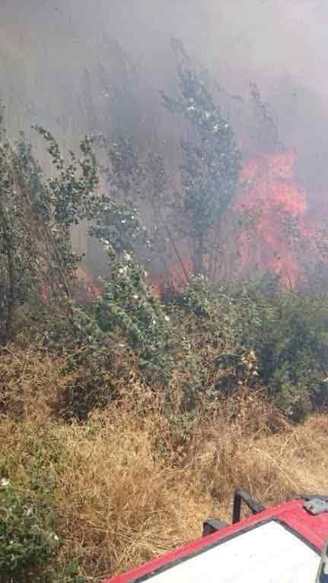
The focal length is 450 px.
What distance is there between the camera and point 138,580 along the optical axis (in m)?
1.62

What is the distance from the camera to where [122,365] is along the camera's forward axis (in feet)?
16.0

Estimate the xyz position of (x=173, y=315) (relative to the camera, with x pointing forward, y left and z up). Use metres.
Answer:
(6.54, -0.13, -0.36)

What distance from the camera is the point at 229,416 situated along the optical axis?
187 inches

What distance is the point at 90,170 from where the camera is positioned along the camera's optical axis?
29.7 ft

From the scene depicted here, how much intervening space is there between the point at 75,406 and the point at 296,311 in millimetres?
4209

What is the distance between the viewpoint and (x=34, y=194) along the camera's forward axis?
8.48 meters

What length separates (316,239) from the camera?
14773mm

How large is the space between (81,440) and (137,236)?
842cm

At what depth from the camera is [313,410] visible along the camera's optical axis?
6.86m

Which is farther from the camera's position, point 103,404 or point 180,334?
point 180,334

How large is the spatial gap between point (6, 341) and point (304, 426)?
13.9 feet

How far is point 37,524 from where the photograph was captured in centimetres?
257

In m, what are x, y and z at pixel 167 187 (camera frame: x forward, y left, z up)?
(14.12, -0.10, 3.30)

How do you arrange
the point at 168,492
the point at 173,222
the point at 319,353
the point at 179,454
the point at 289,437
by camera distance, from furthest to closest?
the point at 173,222 → the point at 319,353 → the point at 289,437 → the point at 179,454 → the point at 168,492

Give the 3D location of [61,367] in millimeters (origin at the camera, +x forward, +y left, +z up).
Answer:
(4801, 1105, -819)

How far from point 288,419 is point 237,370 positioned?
3.11ft

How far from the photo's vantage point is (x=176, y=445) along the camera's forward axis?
4348mm

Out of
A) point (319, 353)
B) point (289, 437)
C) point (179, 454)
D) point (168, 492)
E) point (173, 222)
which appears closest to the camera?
point (168, 492)

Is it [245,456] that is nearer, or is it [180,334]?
[245,456]

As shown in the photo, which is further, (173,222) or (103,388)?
(173,222)

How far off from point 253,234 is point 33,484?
12749 millimetres

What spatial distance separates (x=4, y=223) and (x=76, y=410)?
3.23 meters
